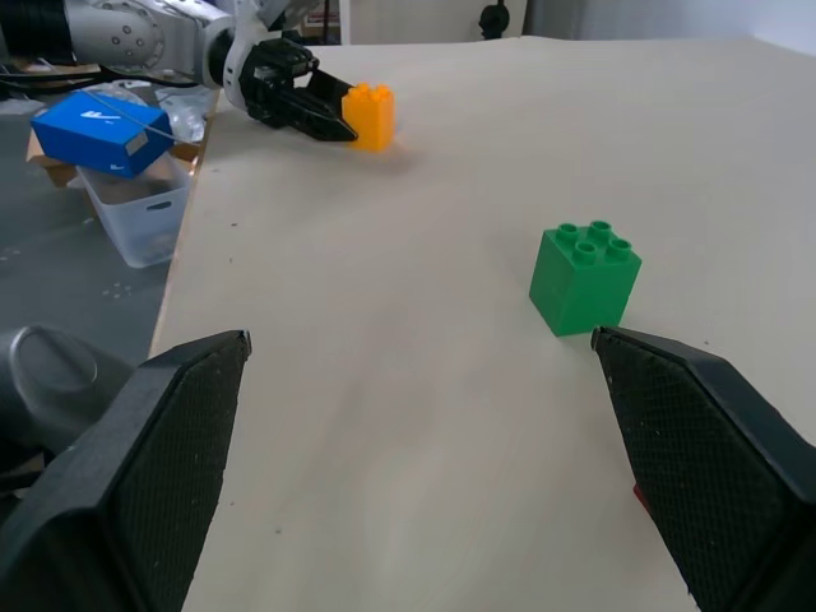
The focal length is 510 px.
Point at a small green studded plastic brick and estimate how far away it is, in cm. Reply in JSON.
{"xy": [584, 274], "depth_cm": 20.3}
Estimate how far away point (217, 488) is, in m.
0.083
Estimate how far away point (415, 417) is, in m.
0.181
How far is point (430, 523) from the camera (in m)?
0.149
